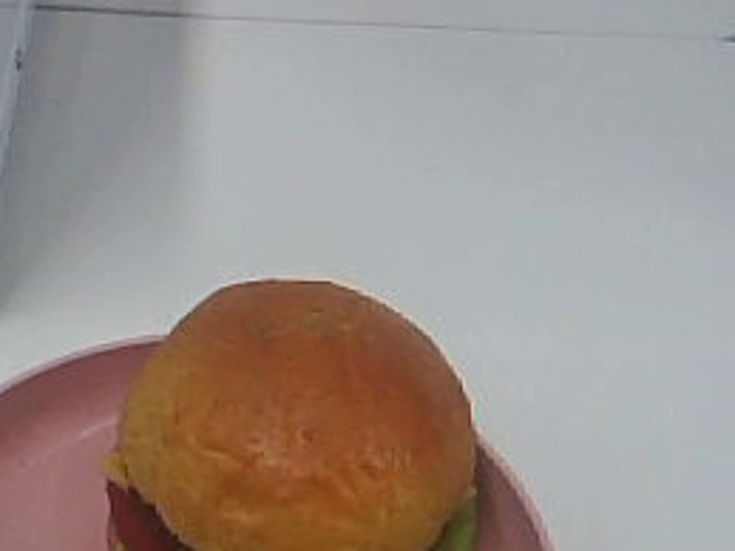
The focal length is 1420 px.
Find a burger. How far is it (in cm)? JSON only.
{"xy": [293, 455], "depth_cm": 38.4}
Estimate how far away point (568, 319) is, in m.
0.560
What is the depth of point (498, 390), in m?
0.529
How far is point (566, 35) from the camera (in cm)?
70.9
